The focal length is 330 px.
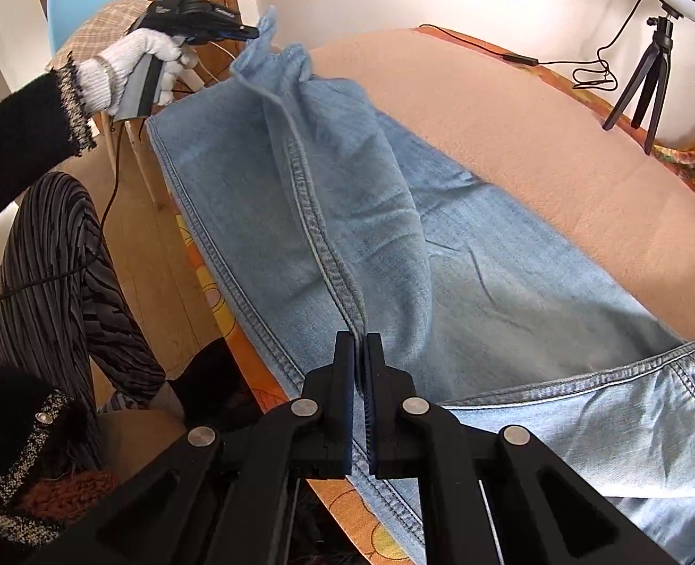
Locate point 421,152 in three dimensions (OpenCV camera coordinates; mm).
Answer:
(71, -125, 296)

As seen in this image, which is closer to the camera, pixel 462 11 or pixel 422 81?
pixel 422 81

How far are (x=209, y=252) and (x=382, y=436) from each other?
0.660ft

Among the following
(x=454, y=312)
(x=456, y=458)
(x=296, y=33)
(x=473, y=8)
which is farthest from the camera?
(x=296, y=33)

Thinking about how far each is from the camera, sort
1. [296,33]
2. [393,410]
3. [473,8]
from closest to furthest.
[393,410] → [473,8] → [296,33]

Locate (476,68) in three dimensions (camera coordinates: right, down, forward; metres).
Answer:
(0.207, -0.340, 0.416)

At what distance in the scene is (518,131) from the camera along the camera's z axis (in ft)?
1.06

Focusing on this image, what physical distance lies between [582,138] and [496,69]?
0.20 m

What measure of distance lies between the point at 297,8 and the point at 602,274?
1348 millimetres

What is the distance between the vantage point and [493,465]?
0.07 meters

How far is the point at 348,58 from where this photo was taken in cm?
44.2

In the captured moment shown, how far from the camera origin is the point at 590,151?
30.6cm

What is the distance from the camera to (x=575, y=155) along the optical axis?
30.1 centimetres

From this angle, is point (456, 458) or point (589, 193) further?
point (589, 193)

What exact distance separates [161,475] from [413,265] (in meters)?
0.18

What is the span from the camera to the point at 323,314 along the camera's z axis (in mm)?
200

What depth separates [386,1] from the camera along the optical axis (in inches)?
24.93

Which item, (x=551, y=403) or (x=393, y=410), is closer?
(x=393, y=410)

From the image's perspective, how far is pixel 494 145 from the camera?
0.31 m

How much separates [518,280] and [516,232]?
47 millimetres

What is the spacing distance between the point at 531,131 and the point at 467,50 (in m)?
0.27

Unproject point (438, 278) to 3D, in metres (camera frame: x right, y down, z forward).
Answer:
(0.061, -0.003, 0.217)

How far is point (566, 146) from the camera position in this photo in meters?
0.31
